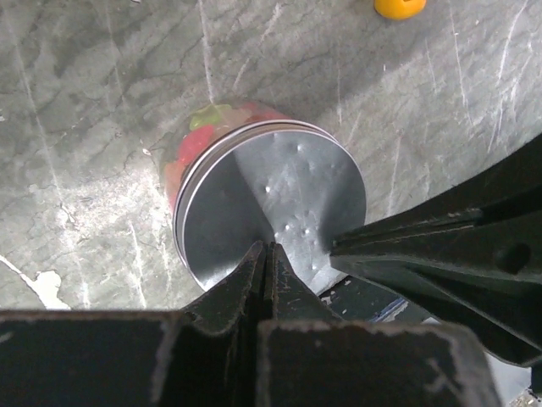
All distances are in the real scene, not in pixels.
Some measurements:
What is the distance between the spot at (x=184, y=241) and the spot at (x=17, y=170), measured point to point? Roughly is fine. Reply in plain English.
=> As the crow flies, the spot at (x=184, y=241) to the spot at (x=17, y=170) is 9 centimeters.
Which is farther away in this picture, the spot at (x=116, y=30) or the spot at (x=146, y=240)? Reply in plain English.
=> For the spot at (x=116, y=30) versus the spot at (x=146, y=240), the deeper object is the spot at (x=146, y=240).
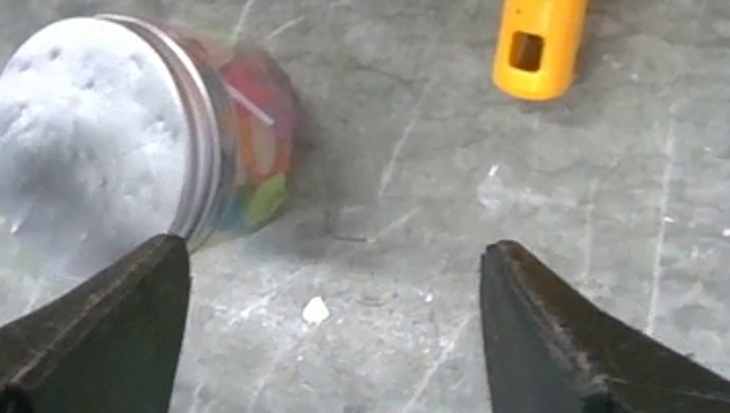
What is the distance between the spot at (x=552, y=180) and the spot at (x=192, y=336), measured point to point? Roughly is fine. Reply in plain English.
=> As the crow flies, the spot at (x=552, y=180) to the spot at (x=192, y=336) is 15 centimeters.
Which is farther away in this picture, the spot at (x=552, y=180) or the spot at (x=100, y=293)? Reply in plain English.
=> For the spot at (x=552, y=180) versus the spot at (x=100, y=293), the deeper object is the spot at (x=552, y=180).
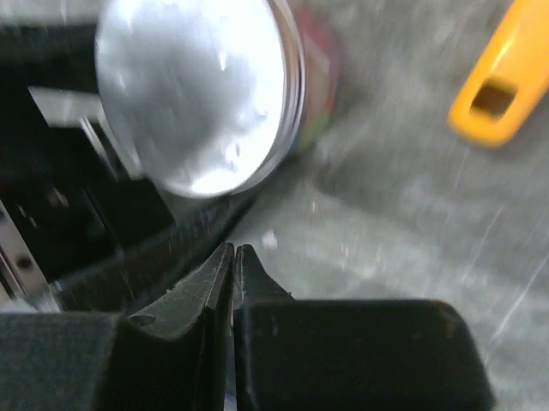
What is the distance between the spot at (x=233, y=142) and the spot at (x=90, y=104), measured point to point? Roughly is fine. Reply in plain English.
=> As the crow flies, the spot at (x=233, y=142) to the spot at (x=90, y=104) is 16 centimeters.
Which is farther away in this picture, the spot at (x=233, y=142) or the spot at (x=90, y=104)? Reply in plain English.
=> For the spot at (x=233, y=142) versus the spot at (x=90, y=104), the deeper object is the spot at (x=90, y=104).
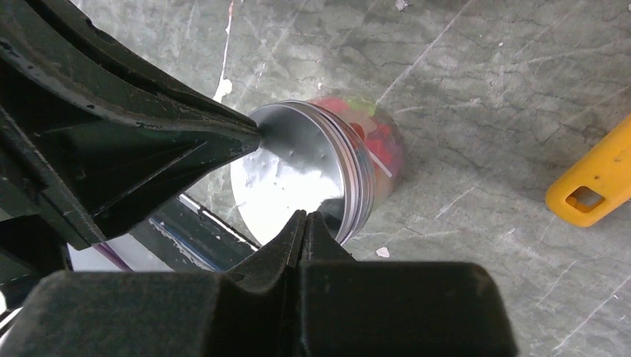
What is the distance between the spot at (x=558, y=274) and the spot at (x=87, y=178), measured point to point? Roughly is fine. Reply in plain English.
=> As the crow flies, the spot at (x=558, y=274) to the spot at (x=87, y=178) is 23 centimeters.
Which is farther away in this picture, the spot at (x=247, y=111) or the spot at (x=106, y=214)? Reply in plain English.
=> For the spot at (x=247, y=111) versus the spot at (x=106, y=214), the deeper object is the spot at (x=247, y=111).
